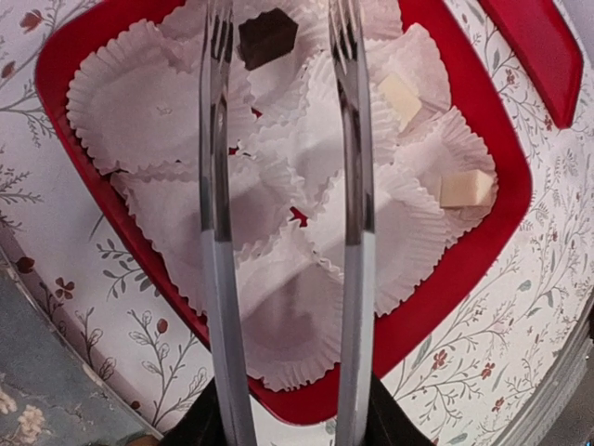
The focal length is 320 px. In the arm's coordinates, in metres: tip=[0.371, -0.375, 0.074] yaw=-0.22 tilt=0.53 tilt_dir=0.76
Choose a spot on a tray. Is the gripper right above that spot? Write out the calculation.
Tray: at (401, 330)
Spot straight below the gripper: (258, 322)
Gap right in the picture ≈ 0.060 m
Gap up in the picture ≈ -0.001 m
Picture right, in the arm's axes = (cos(yaw), sin(yaw)) = (cos(-0.22), sin(-0.22)) = (0.976, -0.218)
Picture up, in the arm's axes = (-sin(yaw), cos(yaw)) = (0.218, 0.976)
Move = gap right × picture right + gap up × picture up = 0.060 × (0.976, -0.218) + (-0.001) × (0.218, 0.976) = (0.058, -0.014) m
New position = tip + move = (0.371, -0.375) + (0.058, -0.014) = (0.429, -0.389) m
Distance to move = √(0.058² + (-0.014)²) = 0.060 m
Lined up (within 0.02 m)? 0.060 ≥ 0.02, so no
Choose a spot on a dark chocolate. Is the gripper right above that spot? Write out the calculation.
Dark chocolate: at (266, 36)
Spot straight below the gripper: (258, 322)
Gap right in the picture ≈ -0.001 m
Gap up in the picture ≈ 0.135 m
Picture right, in the arm's axes = (cos(yaw), sin(yaw)) = (cos(-0.22), sin(-0.22)) = (0.976, -0.218)
Picture up, in the arm's axes = (-sin(yaw), cos(yaw)) = (0.218, 0.976)
Move = gap right × picture right + gap up × picture up = -0.001 × (0.976, -0.218) + 0.135 × (0.218, 0.976) = (0.028, 0.132) m
New position = tip + move = (0.371, -0.375) + (0.028, 0.132) = (0.399, -0.243) m
Distance to move = √(0.028² + 0.132²) = 0.135 m
Lined up (within 0.02 m)? 0.135 ≥ 0.02, so no
